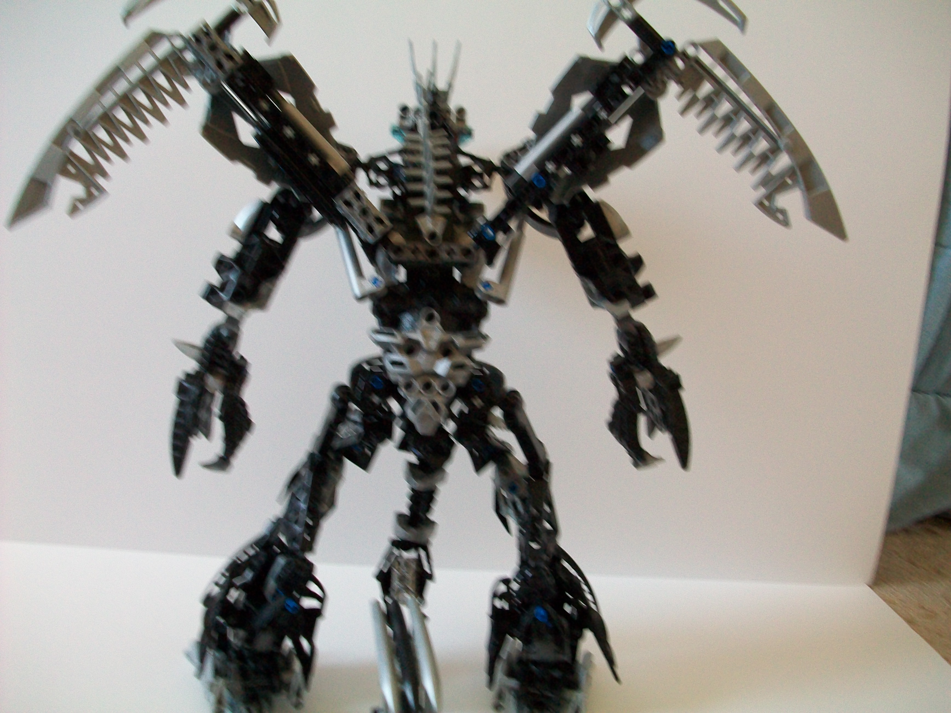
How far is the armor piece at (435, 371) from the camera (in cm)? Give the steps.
Edge pixels: (382, 326), (431, 435)
Physical size ≈ 5.2 cm
Size in the image = √((431 − 382)² + (435 − 326)²) = 120 px
Focal length ≈ 930 px
Distance = focal length × physical size / size in the image = 930 × 5.2 / 120 = 40.3 cm
